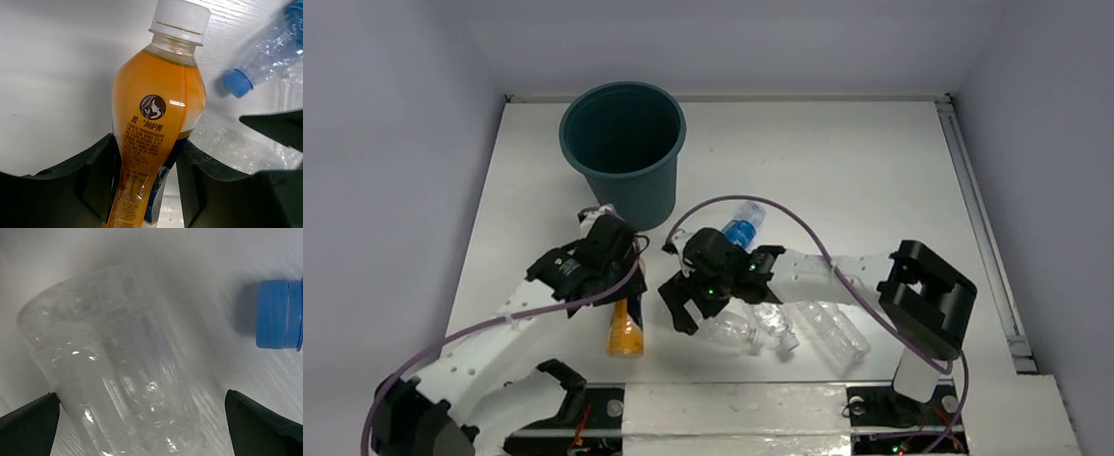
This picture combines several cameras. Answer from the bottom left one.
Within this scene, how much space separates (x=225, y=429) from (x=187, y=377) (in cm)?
3.9

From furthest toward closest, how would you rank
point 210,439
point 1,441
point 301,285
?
1. point 210,439
2. point 301,285
3. point 1,441

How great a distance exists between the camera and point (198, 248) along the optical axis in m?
0.154

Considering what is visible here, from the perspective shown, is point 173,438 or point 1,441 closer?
point 1,441

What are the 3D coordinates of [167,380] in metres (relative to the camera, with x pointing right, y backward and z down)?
(0.010, -0.177, 0.024)

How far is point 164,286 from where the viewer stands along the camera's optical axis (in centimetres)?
16.4

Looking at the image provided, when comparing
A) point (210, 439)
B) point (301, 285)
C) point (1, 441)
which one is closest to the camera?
point (1, 441)

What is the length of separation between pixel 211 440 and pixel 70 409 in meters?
0.100

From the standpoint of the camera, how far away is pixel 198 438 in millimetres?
179

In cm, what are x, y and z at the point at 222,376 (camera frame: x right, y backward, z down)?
(4.1, -16.6, 2.0)

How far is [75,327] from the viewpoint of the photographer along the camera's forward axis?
188 millimetres

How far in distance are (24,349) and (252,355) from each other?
15.4 cm

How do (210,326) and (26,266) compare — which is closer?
(210,326)

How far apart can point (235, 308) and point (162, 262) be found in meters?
0.047

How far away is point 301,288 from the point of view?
0.125 m

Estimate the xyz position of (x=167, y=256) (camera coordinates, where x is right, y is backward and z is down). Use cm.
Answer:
(0.9, -16.0, -4.6)

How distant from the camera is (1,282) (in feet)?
0.652

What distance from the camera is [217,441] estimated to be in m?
0.176

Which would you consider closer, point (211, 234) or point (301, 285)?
point (301, 285)

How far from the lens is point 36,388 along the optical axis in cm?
21.1

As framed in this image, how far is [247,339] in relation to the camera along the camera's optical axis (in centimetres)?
15.7

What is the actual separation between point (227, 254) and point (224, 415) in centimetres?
9.1

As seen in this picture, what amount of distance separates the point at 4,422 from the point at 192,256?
0.118 m
